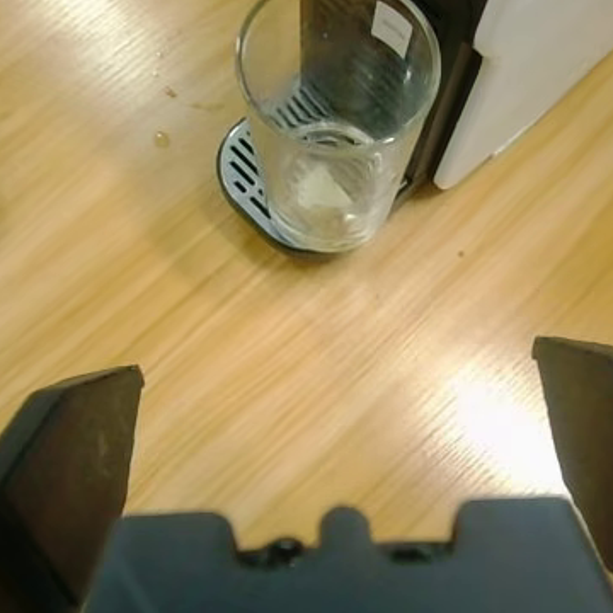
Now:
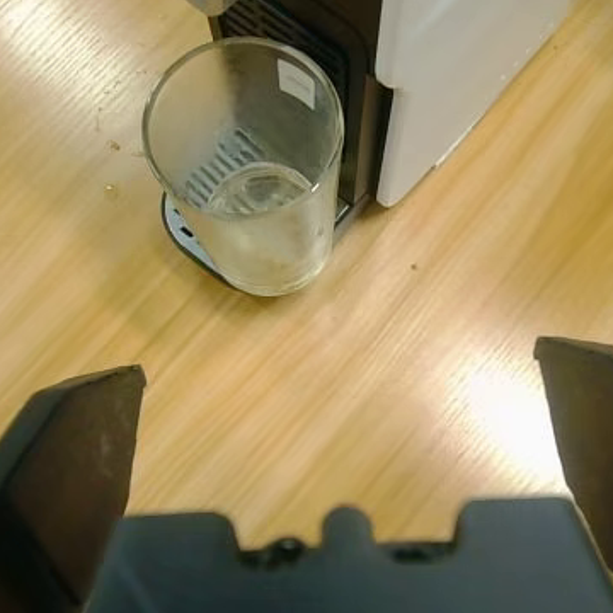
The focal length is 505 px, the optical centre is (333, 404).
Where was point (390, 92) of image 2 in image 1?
[479, 63]
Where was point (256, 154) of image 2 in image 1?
[323, 112]
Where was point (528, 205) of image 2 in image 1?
[581, 206]
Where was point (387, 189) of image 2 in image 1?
[447, 170]
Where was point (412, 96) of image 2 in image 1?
[500, 69]
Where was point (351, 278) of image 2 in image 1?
[398, 257]
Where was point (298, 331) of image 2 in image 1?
[339, 303]
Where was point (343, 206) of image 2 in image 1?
[403, 179]
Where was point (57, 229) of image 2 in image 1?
[103, 169]
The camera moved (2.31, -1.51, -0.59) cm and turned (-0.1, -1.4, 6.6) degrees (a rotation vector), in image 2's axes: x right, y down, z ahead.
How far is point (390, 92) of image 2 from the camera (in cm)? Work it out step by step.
In image 1: (479, 63)
Lens distortion: small
With the camera's turn undone = (479, 63) rotated by (0.1, 1.4, -6.6) degrees = (452, 44)
Disparity in x = 452 - 390 = 62 px
Pixels from centre = 452 - 333 = 119 px
Depth = (focal length · move right - pixels from centre · move ahead) / disparity = (505 · 2.31 - 119 · (-0.59)) / 62 = (1166.55 - (-70.21)) / 62 = 1236.76 / 62 = 19.9 cm
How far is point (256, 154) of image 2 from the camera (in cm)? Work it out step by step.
In image 1: (323, 112)
Lens distortion: small
With the camera's turn undone = (323, 112) rotated by (0.1, 1.4, -6.6) degrees = (302, 113)
Disparity in x = 302 - 256 = 46 px
Pixels from centre = 302 - 333 = -31 px
Depth = (focal length · move right - pixels from centre · move ahead) / disparity = (505 · 2.31 - (-31) · (-0.59)) / 46 = (1166.55 - 18.29) / 46 = 1148.26 / 46 = 25.0 cm
